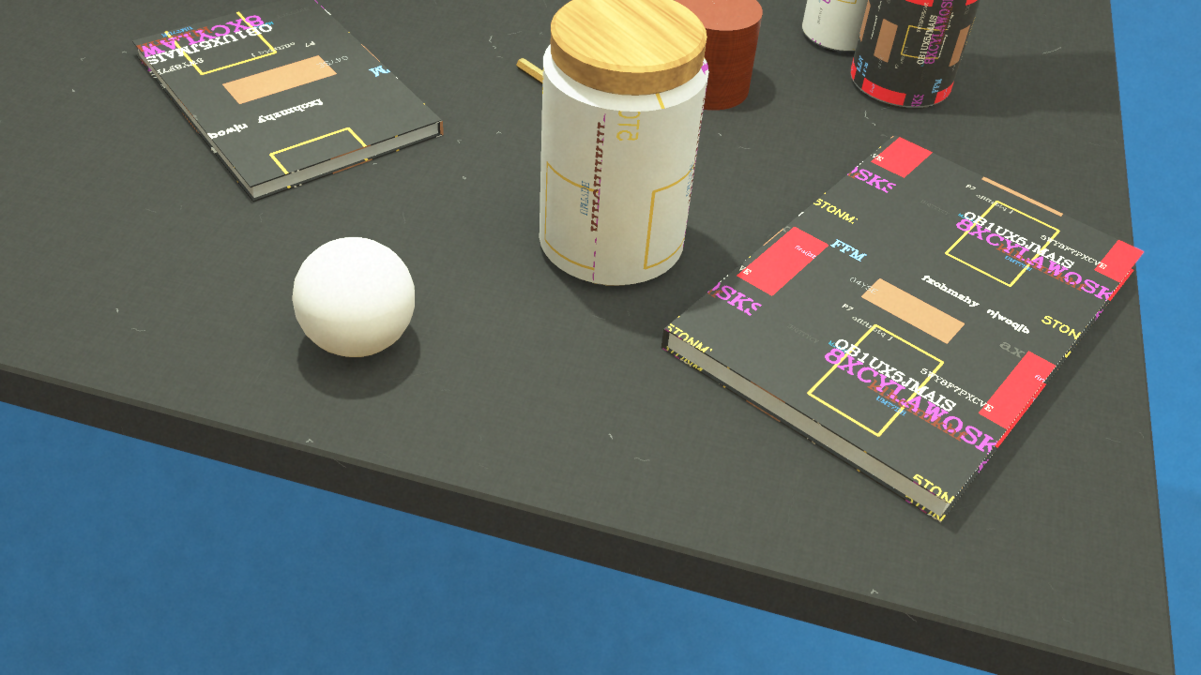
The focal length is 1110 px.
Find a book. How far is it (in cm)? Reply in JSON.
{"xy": [285, 95], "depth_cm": 66.5}
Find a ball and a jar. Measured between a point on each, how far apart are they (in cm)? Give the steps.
Ball: pixel (354, 297), depth ≈ 49.3 cm
Jar: pixel (619, 137), depth ≈ 50.5 cm
Offset in the image plane ≈ 13.9 cm
Depth offset = 50.5 - 49.3 = 1.2 cm
Distance = √(offset in the image plane² + depth offset²) = √(13.9² + 1.2²) = 14.0 cm
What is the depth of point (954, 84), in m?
0.736
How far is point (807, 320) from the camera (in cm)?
54.7
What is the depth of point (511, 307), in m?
0.562
